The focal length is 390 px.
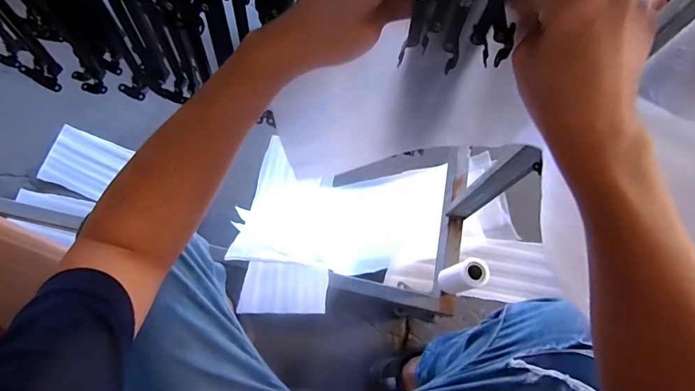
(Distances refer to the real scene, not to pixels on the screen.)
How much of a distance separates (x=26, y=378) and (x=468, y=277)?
1.905ft

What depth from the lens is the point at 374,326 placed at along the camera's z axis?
829mm

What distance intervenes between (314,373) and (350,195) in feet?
1.302

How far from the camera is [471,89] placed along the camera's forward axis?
1.113 ft

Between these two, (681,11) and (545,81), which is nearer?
(545,81)

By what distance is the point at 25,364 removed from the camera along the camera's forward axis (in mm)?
185

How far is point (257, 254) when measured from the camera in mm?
709

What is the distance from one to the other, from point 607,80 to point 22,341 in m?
0.339

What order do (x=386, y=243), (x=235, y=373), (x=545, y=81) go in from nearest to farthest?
(x=545, y=81), (x=235, y=373), (x=386, y=243)

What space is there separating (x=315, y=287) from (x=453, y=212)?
28.9 cm

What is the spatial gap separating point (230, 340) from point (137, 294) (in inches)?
8.04

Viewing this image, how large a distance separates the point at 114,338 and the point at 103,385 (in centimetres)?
2.6

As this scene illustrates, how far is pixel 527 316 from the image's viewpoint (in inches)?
18.68

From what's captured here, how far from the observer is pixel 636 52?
223mm

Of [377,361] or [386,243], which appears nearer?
[377,361]

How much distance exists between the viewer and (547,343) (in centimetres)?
43.4

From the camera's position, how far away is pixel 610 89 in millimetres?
224

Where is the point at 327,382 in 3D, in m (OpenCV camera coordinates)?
(-0.043, 0.385, 0.801)

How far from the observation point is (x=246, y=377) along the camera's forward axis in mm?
450

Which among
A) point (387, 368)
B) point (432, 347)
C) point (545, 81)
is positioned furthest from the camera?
point (387, 368)

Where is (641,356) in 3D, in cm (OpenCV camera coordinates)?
(17.7, 9.7, 25.0)

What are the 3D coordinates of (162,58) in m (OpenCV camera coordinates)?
(-0.198, -0.146, 0.410)

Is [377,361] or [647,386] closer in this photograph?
[647,386]
